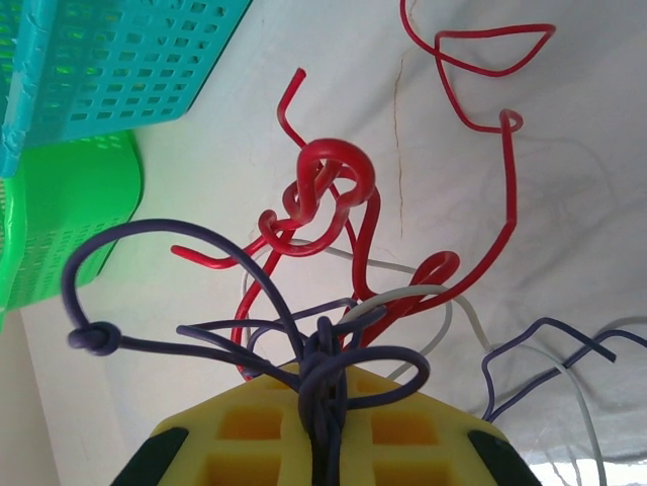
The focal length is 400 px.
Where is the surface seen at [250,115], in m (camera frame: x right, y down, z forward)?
(-0.041, -0.072, 0.225)

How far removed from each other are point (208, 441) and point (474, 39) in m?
0.147

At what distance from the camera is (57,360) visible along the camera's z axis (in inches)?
23.12

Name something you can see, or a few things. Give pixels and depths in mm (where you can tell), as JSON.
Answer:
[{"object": "teal basket", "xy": [111, 61], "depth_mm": 186}, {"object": "knotted dark purple wire", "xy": [321, 370]}]

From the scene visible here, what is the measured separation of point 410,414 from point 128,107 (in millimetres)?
226

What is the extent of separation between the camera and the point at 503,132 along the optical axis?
135 mm

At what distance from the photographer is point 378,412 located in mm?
71

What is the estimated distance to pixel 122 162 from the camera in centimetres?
30.7

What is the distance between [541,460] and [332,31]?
191 millimetres

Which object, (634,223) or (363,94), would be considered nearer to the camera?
(634,223)

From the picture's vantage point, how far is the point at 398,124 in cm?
16.2

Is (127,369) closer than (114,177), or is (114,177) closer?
(114,177)

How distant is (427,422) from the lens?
67 mm

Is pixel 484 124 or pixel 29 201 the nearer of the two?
pixel 484 124

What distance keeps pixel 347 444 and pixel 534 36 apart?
133 mm

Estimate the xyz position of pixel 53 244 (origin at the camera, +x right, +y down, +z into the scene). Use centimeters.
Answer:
(-19.8, 0.1, 29.0)

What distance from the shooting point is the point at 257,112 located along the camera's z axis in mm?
221

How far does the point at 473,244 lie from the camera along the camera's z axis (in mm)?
146
